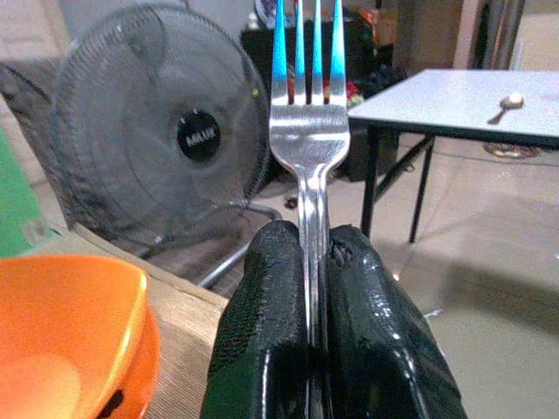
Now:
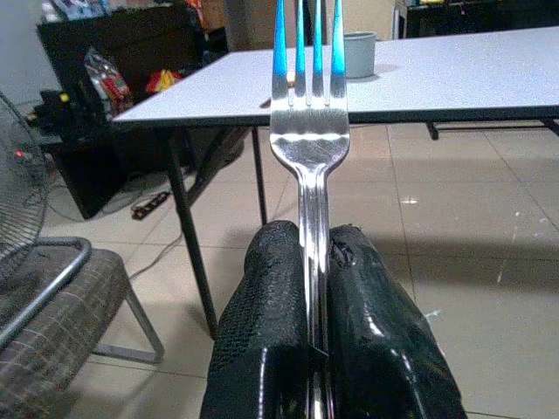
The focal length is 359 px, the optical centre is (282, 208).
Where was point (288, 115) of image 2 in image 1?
moved
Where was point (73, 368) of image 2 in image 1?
hidden
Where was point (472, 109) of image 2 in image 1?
out of view
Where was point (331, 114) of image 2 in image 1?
moved
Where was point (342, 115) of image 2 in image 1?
moved
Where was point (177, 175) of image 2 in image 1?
[373, 172]
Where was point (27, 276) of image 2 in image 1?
[236, 229]
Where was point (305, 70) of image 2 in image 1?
moved
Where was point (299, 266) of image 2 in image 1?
on the gripper
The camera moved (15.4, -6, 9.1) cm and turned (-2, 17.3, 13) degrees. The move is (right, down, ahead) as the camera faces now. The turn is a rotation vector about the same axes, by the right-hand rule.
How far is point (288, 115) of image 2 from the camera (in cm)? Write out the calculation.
Match in image 1: it moved, so can't triangulate
Depth by eye ≈ 12.6 cm
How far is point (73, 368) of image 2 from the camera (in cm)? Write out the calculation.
Match in image 1: hidden, so can't triangulate
Depth by eye ≈ 68.1 cm
